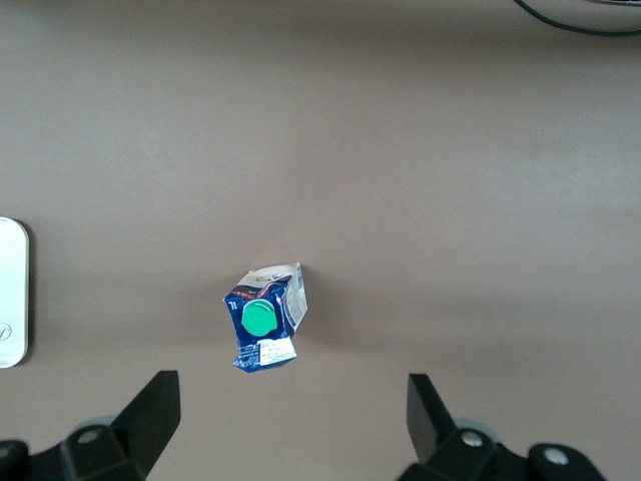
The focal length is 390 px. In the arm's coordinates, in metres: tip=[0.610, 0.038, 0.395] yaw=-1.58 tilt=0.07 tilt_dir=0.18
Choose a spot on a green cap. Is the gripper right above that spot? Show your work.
Green cap: at (258, 321)
Spot straight below the gripper: (317, 271)
Gap right in the image ≈ -0.049 m
Gap up in the image ≈ -0.019 m
Image right, in the arm's axes = (cos(yaw), sin(yaw)) = (cos(-1.58), sin(-1.58)) = (-0.009, -1.000)
Image up, in the arm's axes = (-sin(yaw), cos(yaw)) = (1.000, -0.009)
Move = gap right × image right + gap up × image up = -0.049 × (-0.009, -1.000) + (-0.019) × (1.000, -0.009) = (-0.019, 0.049) m
New position = tip + move = (0.610, 0.038) + (-0.019, 0.049) = (0.591, 0.087) m
Length of the move = √((-0.019)² + 0.049²) = 0.053 m
Lined up (within 0.02 m)? 0.053 ≥ 0.02, so no
